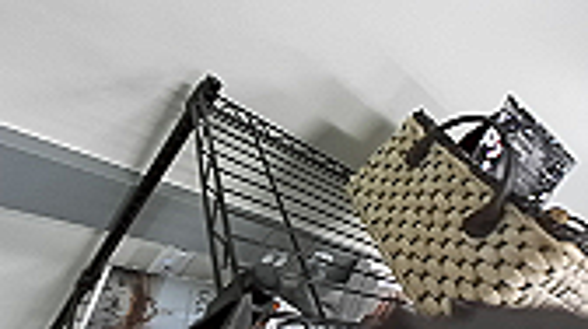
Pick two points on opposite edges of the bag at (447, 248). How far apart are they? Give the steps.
Real size ≈ 15.0 cm
Opposite edges: (400, 280), (514, 204)
Size in the image = √((514 − 400)² + (280 − 204)²) = 137 px
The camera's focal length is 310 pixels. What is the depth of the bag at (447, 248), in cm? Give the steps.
Depth = focal length × real size ÷ size in the image = 310 × 15.0 ÷ 137 = 33.9 cm
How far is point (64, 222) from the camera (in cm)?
58.5
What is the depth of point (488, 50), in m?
0.641
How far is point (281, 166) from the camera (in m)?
0.652
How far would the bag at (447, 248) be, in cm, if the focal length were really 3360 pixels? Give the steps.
Depth = focal length × real size ÷ size in the image = 3360 × 15.0 ÷ 137 = 367.9 cm
